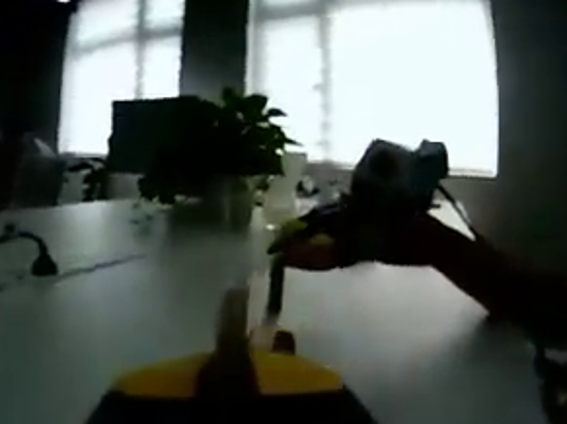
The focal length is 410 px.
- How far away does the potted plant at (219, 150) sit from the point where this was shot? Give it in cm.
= 107.7
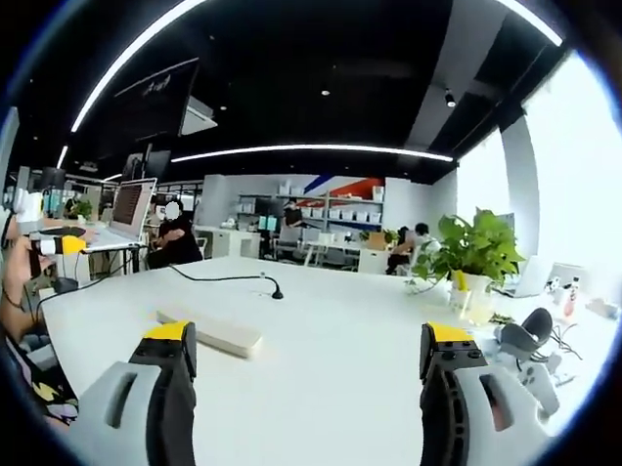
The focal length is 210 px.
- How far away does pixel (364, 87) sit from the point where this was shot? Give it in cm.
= 220.1
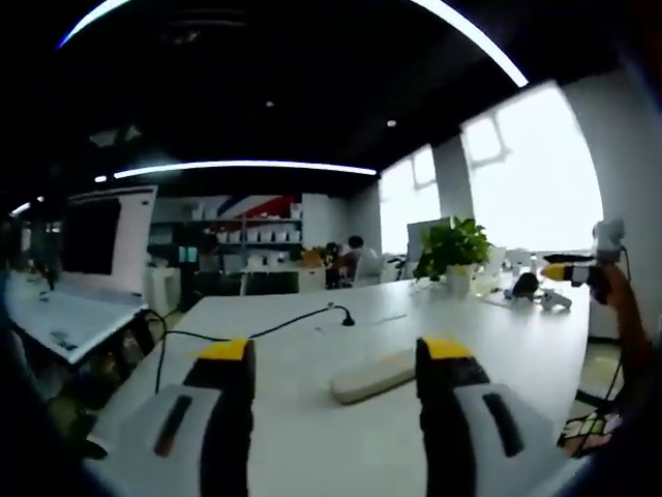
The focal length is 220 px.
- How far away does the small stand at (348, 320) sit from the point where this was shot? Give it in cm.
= 60.2
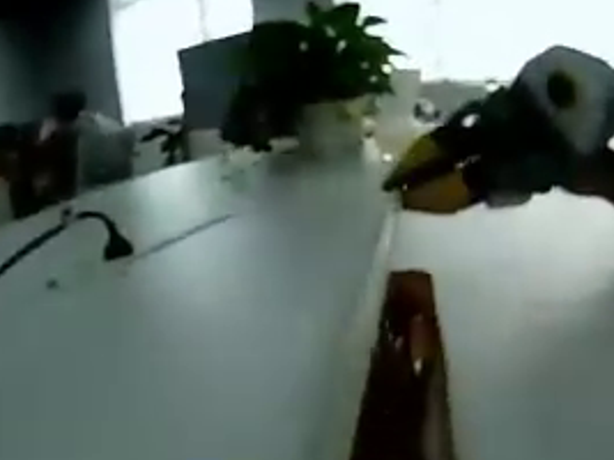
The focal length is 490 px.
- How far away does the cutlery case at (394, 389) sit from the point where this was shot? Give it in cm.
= 20.8
